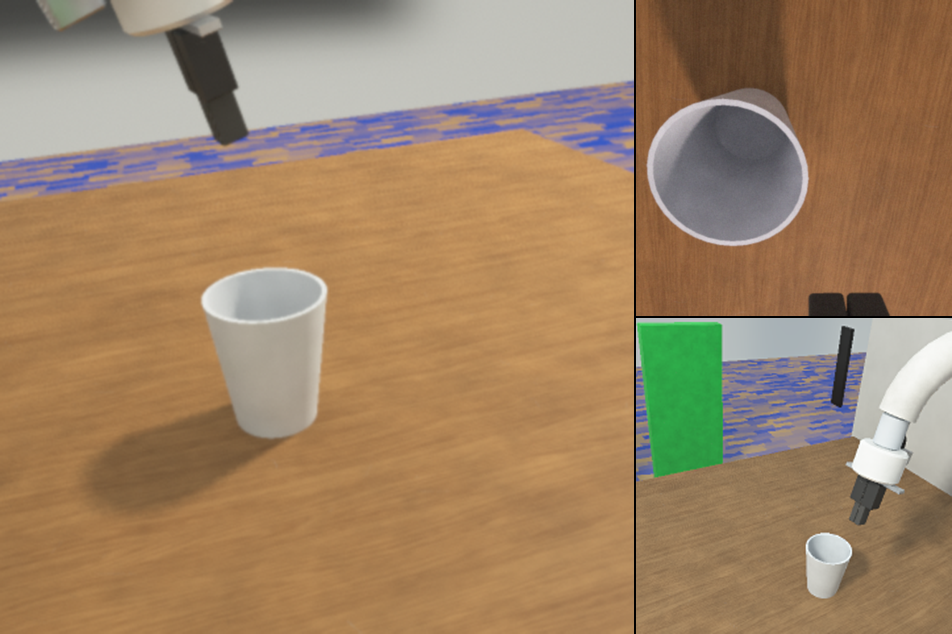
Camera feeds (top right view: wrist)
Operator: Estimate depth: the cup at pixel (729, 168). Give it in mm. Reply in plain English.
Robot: Seen from the camera, the cup at pixel (729, 168) lies at a depth of 273 millimetres.
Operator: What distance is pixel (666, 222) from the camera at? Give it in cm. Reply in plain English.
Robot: From where the picture was taken, pixel (666, 222) is about 31.9 centimetres away.
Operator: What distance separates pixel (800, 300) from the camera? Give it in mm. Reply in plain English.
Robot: Looking through the camera, pixel (800, 300) is about 349 millimetres away.
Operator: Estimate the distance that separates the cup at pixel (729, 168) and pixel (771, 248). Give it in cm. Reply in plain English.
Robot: distance from the cup at pixel (729, 168) to pixel (771, 248) is roughly 9.5 centimetres
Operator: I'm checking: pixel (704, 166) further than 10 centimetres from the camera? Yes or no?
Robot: yes
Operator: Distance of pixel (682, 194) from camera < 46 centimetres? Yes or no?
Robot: yes
